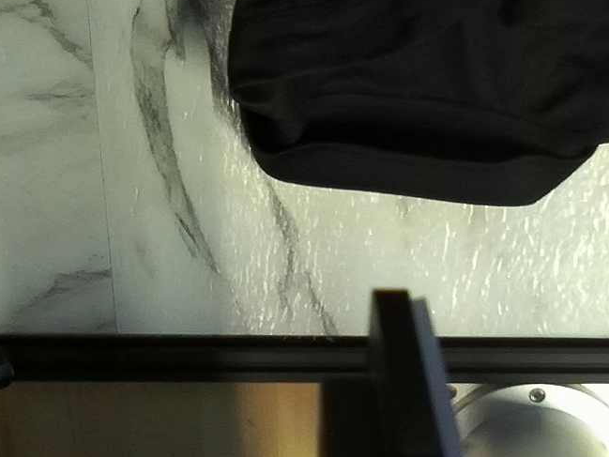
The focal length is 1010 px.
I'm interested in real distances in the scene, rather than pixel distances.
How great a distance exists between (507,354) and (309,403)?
4.74 inches

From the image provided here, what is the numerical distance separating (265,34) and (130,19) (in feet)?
0.285

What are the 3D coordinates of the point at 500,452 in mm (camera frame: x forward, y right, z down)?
(527, 103, 118)

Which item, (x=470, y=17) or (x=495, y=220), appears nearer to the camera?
(x=470, y=17)

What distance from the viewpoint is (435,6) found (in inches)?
19.92

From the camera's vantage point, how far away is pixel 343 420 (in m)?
0.128

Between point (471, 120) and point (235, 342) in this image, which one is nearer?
point (471, 120)

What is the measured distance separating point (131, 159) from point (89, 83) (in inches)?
1.80

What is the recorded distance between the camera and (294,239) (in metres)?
0.573

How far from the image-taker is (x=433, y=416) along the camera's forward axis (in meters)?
0.112

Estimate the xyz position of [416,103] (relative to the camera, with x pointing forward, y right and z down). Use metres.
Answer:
(0.528, 0.057, -0.063)

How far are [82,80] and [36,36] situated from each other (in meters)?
0.032

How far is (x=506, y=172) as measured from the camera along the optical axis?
21.07 inches

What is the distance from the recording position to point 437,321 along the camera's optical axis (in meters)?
0.583

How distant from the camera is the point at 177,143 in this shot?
0.561m

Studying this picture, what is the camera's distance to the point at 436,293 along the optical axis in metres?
0.579

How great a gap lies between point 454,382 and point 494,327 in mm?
43

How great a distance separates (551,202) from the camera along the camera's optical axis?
560mm

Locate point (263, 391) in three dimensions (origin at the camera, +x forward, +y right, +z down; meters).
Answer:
(0.602, -0.025, 0.098)

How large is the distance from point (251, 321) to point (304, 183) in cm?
9.5

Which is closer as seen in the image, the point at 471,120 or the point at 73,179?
the point at 471,120
